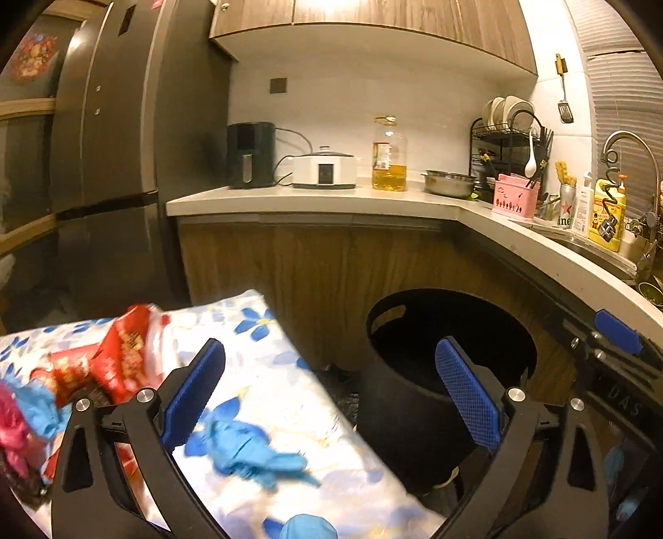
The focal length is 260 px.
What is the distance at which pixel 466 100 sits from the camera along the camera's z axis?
103.4 centimetres

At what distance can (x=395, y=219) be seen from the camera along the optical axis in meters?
0.773

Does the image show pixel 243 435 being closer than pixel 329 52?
Yes

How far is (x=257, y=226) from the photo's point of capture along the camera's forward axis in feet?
2.585

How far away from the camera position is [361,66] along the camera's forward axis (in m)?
1.006

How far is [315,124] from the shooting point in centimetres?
113.7

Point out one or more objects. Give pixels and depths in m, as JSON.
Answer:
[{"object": "blue glove", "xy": [253, 452], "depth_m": 0.166}, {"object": "flowered cloth", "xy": [290, 372], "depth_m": 0.318}]

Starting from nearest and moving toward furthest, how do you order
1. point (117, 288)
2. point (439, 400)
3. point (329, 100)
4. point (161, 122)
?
point (439, 400)
point (161, 122)
point (117, 288)
point (329, 100)

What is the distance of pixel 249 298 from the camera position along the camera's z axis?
0.498 meters

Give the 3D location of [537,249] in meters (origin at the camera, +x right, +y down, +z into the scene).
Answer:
(0.393, -0.041, 0.365)

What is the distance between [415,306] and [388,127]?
89.6 centimetres

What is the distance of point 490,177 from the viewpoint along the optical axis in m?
1.071

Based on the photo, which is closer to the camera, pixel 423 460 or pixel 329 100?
pixel 423 460

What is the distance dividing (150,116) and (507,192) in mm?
1170

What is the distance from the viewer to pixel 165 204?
73.8 cm

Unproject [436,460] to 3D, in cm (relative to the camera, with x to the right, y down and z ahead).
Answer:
(12.5, 22.1, 22.1)

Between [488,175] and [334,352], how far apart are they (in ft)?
3.813

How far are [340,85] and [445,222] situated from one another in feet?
2.943
